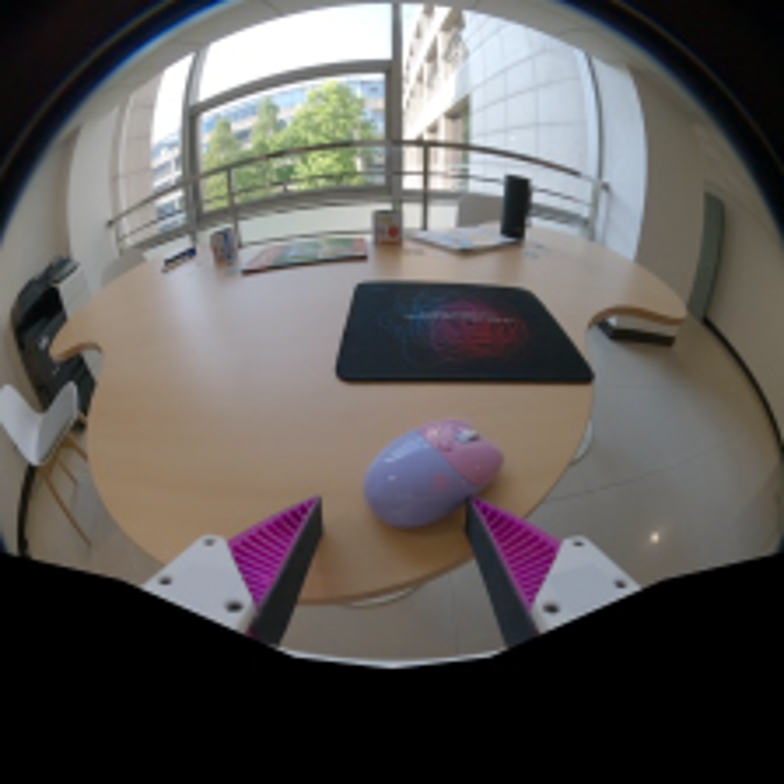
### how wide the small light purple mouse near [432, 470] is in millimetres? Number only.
53

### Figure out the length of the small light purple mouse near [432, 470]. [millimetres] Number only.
79

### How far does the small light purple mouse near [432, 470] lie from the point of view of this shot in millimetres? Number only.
176

